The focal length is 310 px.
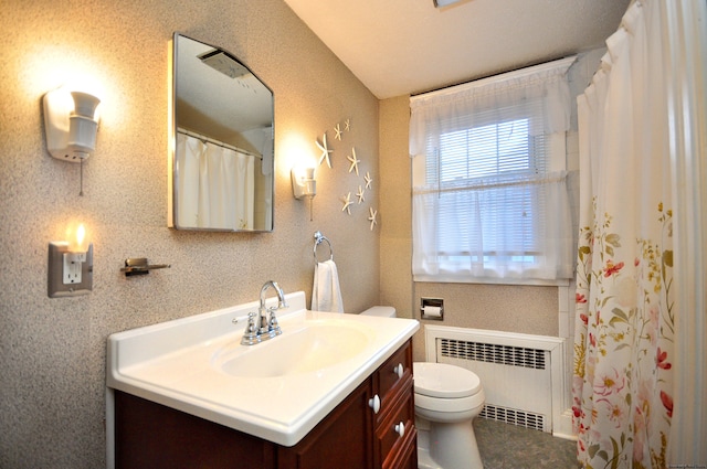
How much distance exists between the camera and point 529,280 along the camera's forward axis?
1977 mm

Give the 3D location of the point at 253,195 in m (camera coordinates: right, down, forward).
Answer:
(-0.39, -0.15, 1.24)

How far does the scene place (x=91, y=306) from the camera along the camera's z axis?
0.78 metres

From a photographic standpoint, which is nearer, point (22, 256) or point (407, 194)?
point (22, 256)

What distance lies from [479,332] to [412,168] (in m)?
1.24

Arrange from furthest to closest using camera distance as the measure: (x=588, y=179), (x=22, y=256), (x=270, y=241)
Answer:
(x=588, y=179) → (x=270, y=241) → (x=22, y=256)

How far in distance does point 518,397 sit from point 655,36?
6.33ft

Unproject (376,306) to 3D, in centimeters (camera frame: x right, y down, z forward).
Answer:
(17, 53, 234)

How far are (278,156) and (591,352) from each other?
162 centimetres

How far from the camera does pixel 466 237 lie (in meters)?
2.13

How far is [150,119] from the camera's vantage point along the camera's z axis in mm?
924

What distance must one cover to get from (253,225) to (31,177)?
64cm

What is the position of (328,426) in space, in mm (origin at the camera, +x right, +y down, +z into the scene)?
(-55, 424, 695)

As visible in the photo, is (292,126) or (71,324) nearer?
(71,324)

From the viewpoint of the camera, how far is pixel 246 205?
121 cm

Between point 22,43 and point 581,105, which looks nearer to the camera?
point 22,43

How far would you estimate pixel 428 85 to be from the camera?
7.47 feet

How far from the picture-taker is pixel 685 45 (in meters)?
0.76

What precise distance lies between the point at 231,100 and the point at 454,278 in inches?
68.1

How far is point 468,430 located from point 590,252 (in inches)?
43.0

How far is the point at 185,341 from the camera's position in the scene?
95cm

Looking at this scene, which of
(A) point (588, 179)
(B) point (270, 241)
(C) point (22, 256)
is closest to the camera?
(C) point (22, 256)

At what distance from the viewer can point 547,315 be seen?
1.95 metres
